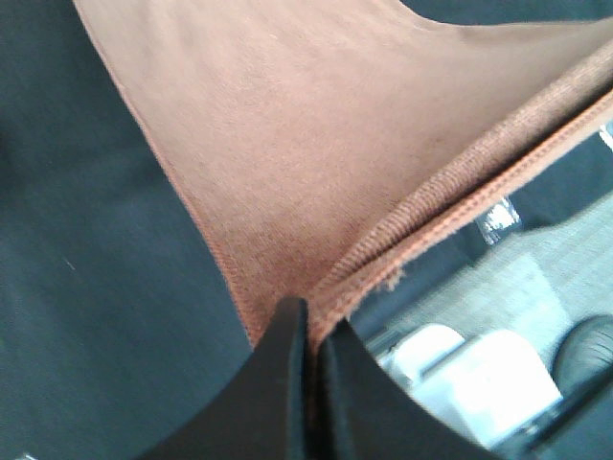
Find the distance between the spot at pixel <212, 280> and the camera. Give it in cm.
about 39.1 cm
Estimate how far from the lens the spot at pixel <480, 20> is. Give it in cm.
about 56.5 cm
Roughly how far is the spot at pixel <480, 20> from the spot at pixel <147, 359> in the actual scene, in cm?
about 51.3 cm
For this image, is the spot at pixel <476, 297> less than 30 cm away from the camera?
no
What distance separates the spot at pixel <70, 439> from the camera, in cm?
about 34.2 cm
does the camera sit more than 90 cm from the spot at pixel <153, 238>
no
